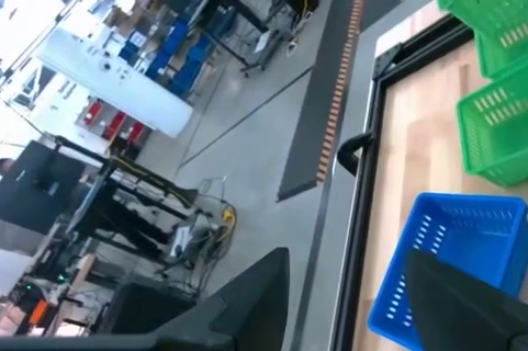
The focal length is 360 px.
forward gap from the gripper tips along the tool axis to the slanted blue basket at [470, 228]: 25.5 centimeters
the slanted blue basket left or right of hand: right
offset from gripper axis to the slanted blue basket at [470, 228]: 15.6 centimeters right, 10.4 centimeters down
